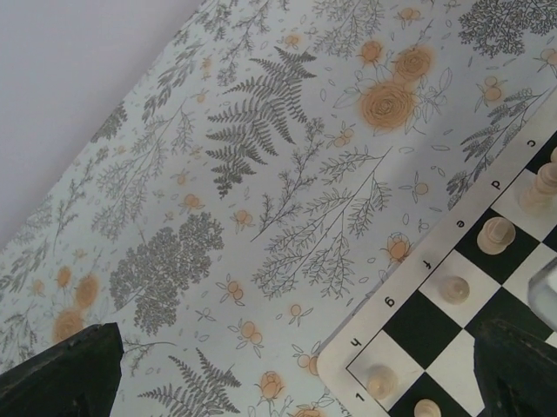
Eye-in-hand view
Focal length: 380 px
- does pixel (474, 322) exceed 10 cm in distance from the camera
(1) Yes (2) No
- 1
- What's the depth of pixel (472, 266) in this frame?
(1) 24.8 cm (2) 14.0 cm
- 1
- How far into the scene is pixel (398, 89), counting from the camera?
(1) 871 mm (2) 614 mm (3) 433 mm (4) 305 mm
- 4
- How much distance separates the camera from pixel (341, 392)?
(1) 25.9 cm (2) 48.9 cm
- 1
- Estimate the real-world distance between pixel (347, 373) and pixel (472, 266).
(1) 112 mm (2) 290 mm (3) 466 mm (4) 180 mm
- 1
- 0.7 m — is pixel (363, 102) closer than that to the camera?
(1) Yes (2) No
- 1
